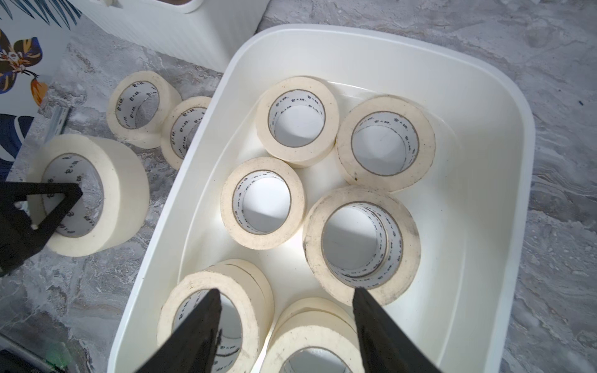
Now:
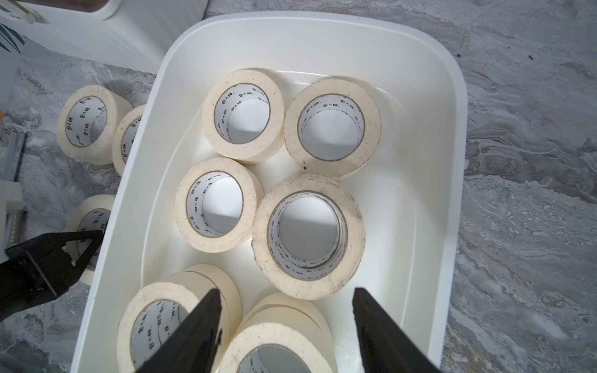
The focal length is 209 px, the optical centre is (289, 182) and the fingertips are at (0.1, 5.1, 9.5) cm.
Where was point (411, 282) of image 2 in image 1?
[457, 305]
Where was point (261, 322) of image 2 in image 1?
[309, 324]
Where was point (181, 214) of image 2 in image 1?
[227, 208]
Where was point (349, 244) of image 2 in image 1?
[403, 259]
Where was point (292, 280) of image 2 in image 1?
[344, 287]
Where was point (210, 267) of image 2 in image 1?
[246, 263]
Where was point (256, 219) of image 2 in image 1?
[310, 223]
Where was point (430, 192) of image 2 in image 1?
[484, 219]
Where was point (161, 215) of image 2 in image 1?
[206, 206]
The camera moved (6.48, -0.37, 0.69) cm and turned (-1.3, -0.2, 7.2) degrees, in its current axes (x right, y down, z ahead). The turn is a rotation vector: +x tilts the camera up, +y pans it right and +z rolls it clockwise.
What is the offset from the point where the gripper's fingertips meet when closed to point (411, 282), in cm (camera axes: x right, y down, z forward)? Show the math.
In image 1: (457, 305)
Lens distortion: small
Corrected for the turn = (457, 305) rotated by (1.3, 0.2, -7.2) degrees = (470, 277)
Parallax in x = 470 - 411 = 59 px
Pixels from centre = 470 - 289 = 181 px
Depth = (focal length * move right - pixels from centre * move ahead) / parallax = (209 * 6.48 - 181 * 0.69) / 59 = (1354.32 - 124.89) / 59 = 1229.43 / 59 = 20.8 cm
Right of the camera ~ 12.3 cm
Down from the camera ~ 9.3 cm
Offset = (right, down, depth) - fingertips = (12.3, 9.3, 20.8) - (0.1, 5.1, 9.5) = (12.2, 4.2, 11.3) cm
If I closed now, would that point be between the fingertips? no
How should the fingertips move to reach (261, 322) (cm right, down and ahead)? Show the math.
In image 1: (309, 324)
Lens distortion: small
Corrected for the turn = (309, 324) rotated by (1.3, 0.2, -7.2) degrees = (327, 314)
Parallax in x = 327 - 261 = 66 px
Pixels from centre = 327 - 289 = 38 px
Depth = (focal length * move right - pixels from centre * move ahead) / parallax = (209 * 6.48 - 38 * 0.69) / 66 = (1354.32 - 26.22) / 66 = 1328.1 / 66 = 20.1 cm
Right of the camera ~ -2.6 cm
Down from the camera ~ 12.6 cm
Offset = (right, down, depth) - fingertips = (-2.6, 12.6, 20.1) - (0.1, 5.1, 9.5) = (-2.7, 7.5, 10.6) cm
If I closed now, would that point be between the fingertips? no
